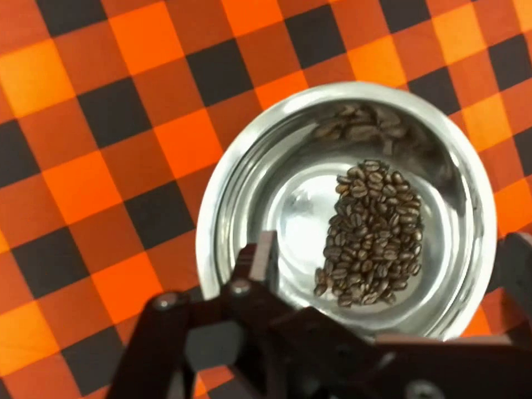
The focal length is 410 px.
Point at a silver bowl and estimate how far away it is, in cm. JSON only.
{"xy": [270, 193], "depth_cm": 31.2}
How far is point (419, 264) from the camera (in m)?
0.322
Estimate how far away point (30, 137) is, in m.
0.283
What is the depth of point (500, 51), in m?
0.352
